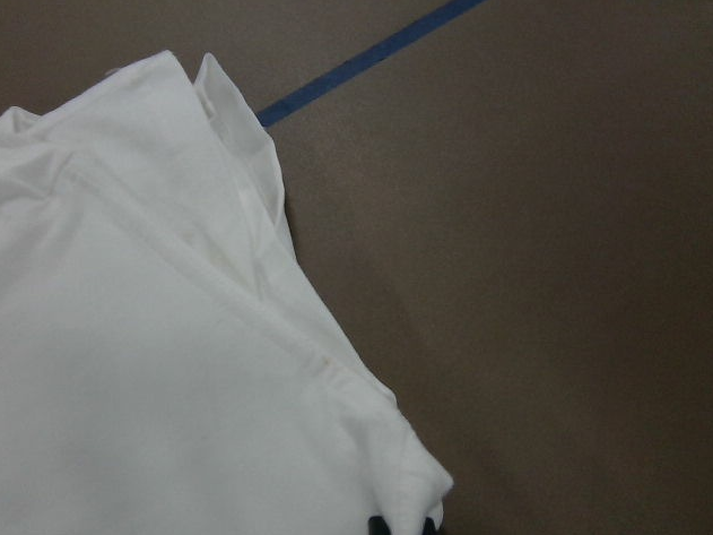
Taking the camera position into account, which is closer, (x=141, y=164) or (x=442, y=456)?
(x=442, y=456)

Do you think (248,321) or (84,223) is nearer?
(248,321)

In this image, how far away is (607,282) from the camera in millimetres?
204

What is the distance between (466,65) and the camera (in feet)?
0.824

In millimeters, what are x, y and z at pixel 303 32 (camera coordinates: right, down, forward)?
(-27, -120, 267)

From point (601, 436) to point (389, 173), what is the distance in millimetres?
132

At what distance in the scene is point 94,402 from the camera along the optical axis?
7.61 inches

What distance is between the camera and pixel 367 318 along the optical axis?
205 millimetres

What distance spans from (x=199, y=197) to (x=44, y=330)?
7.9 centimetres

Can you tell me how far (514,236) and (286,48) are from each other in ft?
0.489

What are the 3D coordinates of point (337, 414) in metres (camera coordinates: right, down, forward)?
(-0.007, 0.050, 0.179)

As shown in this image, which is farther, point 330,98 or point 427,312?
point 330,98

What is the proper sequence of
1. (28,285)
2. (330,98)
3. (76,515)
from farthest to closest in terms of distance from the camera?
(330,98) > (28,285) > (76,515)

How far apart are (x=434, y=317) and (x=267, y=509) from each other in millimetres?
91

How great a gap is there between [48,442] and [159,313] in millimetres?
60

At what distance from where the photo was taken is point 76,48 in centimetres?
27.3

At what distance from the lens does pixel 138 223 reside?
21.8cm

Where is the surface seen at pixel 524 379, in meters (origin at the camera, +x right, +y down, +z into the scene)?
(0.062, 0.041, 0.192)

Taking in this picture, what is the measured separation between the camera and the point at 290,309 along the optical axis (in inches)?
7.90

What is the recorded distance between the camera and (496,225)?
217 millimetres

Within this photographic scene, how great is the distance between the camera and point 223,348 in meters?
0.196

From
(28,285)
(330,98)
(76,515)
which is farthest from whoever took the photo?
(330,98)

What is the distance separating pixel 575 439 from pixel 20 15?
34.5 centimetres
